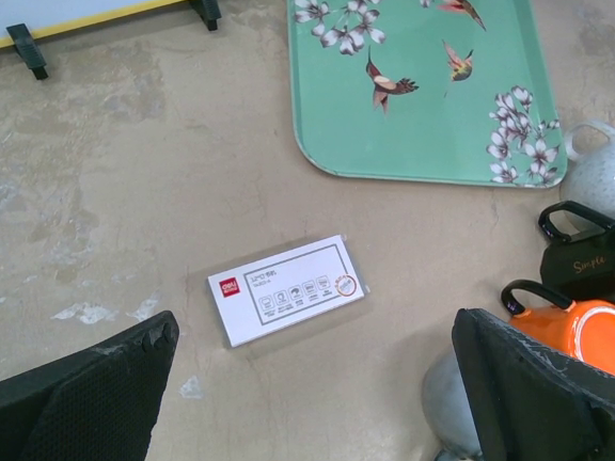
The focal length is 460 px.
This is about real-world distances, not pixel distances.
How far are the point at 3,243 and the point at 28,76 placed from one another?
5.60 inches

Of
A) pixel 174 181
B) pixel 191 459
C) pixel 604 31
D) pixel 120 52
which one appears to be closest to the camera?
pixel 191 459

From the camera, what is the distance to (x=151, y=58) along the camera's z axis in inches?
16.78

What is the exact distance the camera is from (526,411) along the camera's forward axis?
0.099m

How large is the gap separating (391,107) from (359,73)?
4.8 cm

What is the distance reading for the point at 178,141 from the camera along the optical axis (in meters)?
0.408

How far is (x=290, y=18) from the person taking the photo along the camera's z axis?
464 millimetres

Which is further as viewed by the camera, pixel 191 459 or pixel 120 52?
pixel 120 52

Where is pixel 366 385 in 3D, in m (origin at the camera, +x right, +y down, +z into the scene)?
(0.050, 0.130, 0.378)

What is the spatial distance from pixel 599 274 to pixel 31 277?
18.26 inches

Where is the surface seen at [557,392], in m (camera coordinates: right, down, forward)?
(0.049, 0.032, 0.084)

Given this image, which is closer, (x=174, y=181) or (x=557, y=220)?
(x=174, y=181)

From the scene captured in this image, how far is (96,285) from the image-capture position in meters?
0.357

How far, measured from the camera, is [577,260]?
41.2 cm

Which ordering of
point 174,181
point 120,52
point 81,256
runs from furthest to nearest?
1. point 120,52
2. point 174,181
3. point 81,256

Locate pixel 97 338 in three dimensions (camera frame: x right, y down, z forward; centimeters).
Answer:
(-15.2, 7.9, 34.6)

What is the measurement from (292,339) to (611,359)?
0.258m

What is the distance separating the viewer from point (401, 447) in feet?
1.210

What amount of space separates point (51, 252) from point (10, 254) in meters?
0.027

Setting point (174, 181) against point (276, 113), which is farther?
point (276, 113)

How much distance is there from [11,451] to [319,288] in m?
0.286

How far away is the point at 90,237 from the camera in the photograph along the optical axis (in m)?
0.367

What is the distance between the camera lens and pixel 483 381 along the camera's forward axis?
0.129 meters
